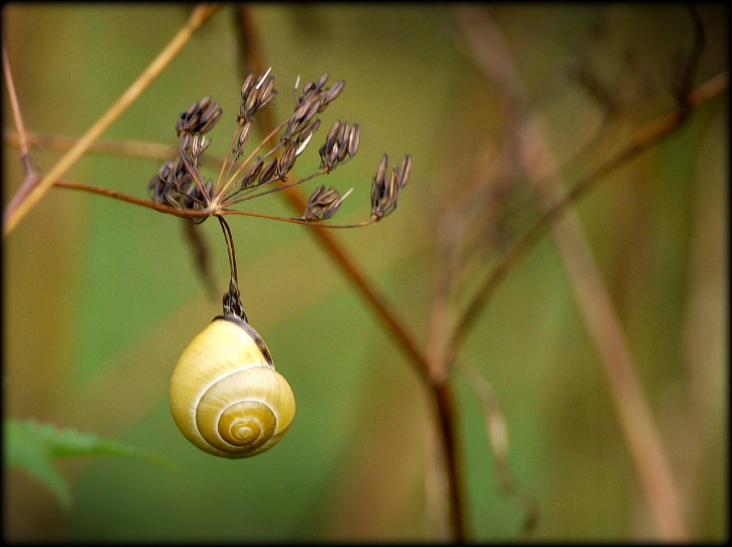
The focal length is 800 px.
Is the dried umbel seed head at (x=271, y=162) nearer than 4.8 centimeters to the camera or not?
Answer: no
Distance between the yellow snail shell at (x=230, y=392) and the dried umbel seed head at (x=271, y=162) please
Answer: about 3.6 centimeters
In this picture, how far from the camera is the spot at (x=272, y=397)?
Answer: about 12.3 centimeters
